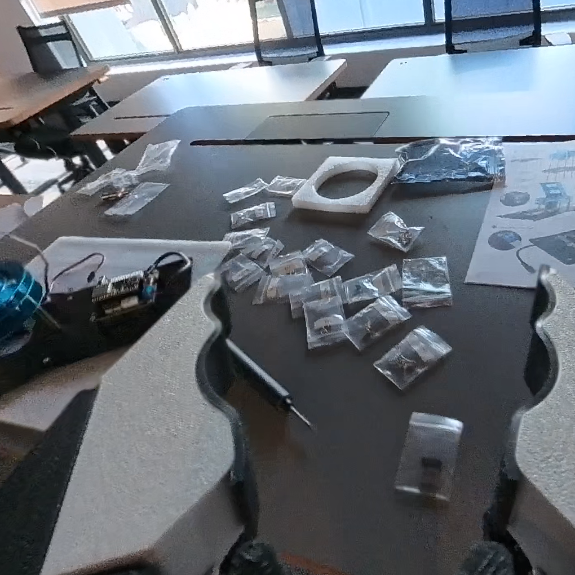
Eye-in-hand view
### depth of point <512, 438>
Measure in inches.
2.8 in

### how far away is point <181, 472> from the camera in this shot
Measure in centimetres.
7.5 cm

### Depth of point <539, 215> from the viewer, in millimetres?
470 mm

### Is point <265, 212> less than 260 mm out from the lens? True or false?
False

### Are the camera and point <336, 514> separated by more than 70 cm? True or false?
False

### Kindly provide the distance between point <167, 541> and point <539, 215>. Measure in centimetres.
51.8 cm

